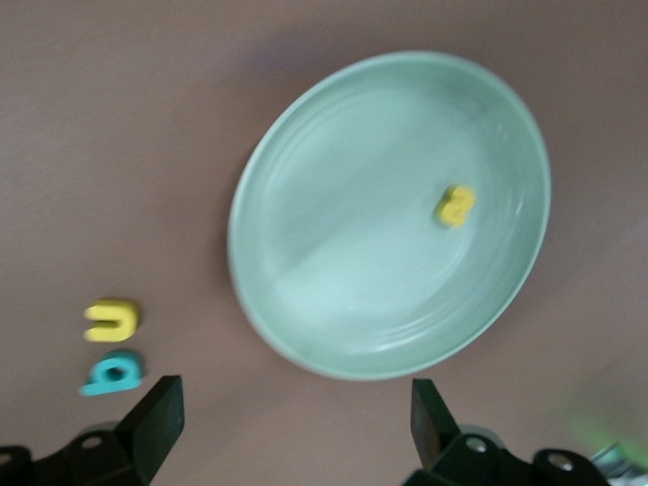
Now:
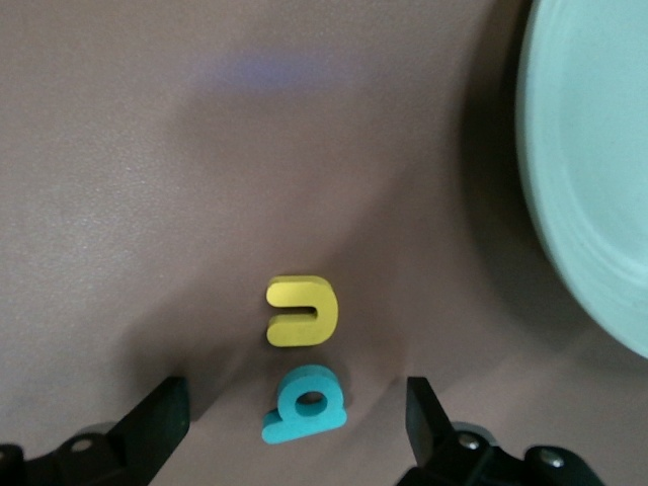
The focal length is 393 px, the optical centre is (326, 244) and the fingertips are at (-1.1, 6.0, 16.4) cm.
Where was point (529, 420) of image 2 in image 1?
[248, 391]
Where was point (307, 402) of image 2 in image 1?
[113, 373]
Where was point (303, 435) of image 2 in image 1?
[108, 391]
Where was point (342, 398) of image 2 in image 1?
[139, 371]
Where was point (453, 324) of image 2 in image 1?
[211, 336]
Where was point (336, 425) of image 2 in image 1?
[131, 387]
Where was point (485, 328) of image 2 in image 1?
[231, 340]
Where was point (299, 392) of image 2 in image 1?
[108, 367]
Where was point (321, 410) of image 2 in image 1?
[122, 378]
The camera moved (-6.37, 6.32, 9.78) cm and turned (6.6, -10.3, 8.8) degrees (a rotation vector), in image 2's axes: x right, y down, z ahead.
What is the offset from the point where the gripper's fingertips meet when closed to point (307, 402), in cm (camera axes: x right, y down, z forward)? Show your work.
Same point in image 1: (113, 373)
Lens distortion: small
Corrected for the turn = (113, 373) rotated by (-6.6, 10.3, -8.8) degrees = (214, 439)
Shift in x = 214 - 307 = -93 px
Pixels from centre = 214 - 326 = -112 px
Depth = (focal length * move right - pixels from centre * move ahead) / shift = (393 * (-6.37) - (-112) * 9.78) / (-93) = (-2503.41 - (-1095.36)) / (-93) = -1408.05 / (-93) = 15.1 cm
Right of the camera = (x - centre x) * depth / focal length = (307 - 326) * 15.1 / 393 = -0.7 cm
Down from the camera = (y - centre y) * depth / focal length = (402 - 244) * 15.1 / 393 = 6.1 cm
Offset = (right, down, depth) - fingertips = (-0.7, 6.1, 15.1) - (-1.1, 6.0, 16.4) = (0.4, 0.1, -1.3) cm
Is that point where the fingertips would close? yes
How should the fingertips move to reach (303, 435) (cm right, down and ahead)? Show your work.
Same point in image 1: (108, 391)
Lens distortion: small
Corrected for the turn = (108, 391) rotated by (-6.6, 10.3, -8.8) degrees = (211, 458)
Shift in x = 211 - 303 = -92 px
Pixels from centre = 211 - 326 = -115 px
Depth = (focal length * move right - pixels from centre * move ahead) / shift = (393 * (-6.37) - (-115) * 9.78) / (-92) = (-2503.41 - (-1124.7)) / (-92) = -1378.71 / (-92) = 15.0 cm
Right of the camera = (x - centre x) * depth / focal length = (303 - 326) * 15.0 / 393 = -0.9 cm
Down from the camera = (y - centre y) * depth / focal length = (435 - 244) * 15.0 / 393 = 7.3 cm
Offset = (right, down, depth) - fingertips = (-0.9, 7.3, 15.0) - (-1.1, 6.0, 16.4) = (0.2, 1.3, -1.4) cm
Is that point where the fingertips would close? maybe
